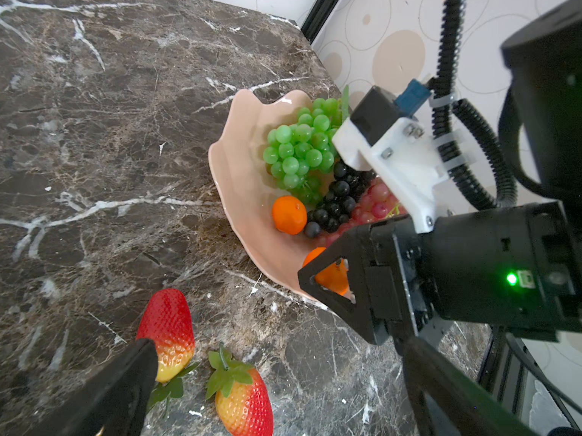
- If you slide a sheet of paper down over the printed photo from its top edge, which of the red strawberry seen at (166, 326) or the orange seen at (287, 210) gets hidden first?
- The orange
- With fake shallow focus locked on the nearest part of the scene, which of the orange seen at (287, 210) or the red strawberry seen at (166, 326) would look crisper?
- The red strawberry
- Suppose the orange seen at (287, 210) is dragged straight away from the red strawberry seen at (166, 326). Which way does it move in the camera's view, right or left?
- Right
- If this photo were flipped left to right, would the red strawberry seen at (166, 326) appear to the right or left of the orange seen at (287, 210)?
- Right
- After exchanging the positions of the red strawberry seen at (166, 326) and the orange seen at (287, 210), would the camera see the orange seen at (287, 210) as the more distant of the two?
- No
